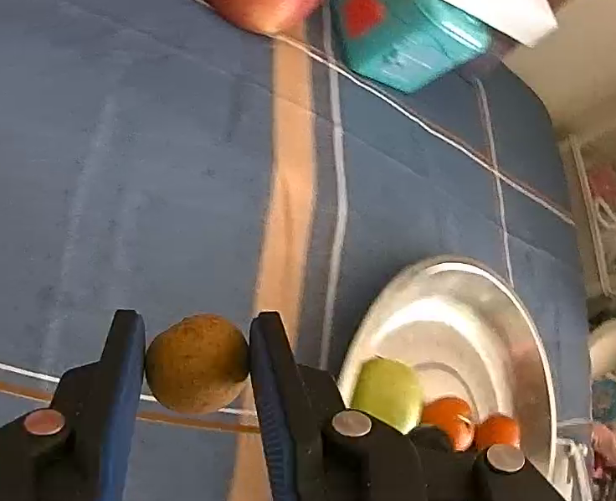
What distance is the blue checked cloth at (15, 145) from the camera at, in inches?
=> ~7.2 inches.
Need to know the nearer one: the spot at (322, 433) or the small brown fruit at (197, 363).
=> The spot at (322, 433).
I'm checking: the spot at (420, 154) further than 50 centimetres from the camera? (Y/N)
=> N.
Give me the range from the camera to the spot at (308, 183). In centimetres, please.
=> ~27.6 centimetres.
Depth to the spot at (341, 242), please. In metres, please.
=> ~0.282 metres.
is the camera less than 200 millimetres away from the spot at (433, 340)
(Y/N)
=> N.
